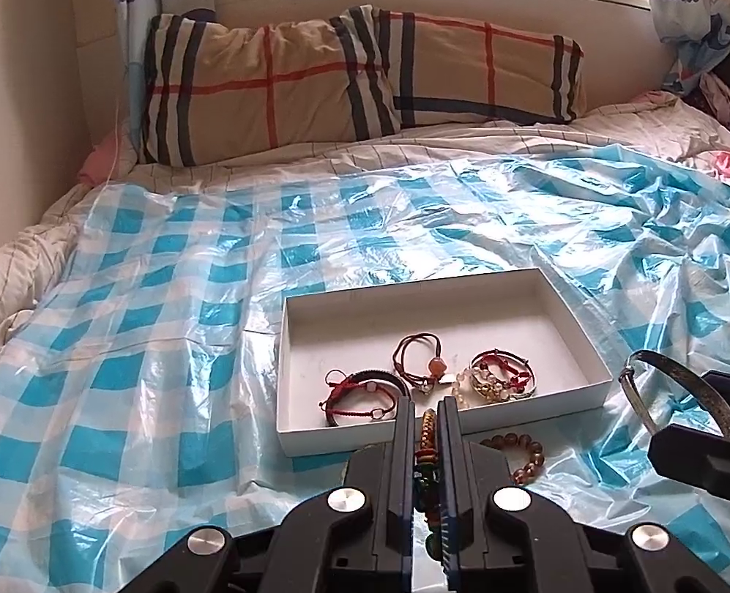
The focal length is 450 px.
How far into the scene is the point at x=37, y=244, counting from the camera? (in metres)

0.653 metres.

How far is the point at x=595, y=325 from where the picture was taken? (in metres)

0.429 metres.

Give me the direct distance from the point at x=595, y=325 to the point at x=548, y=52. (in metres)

0.987 metres.

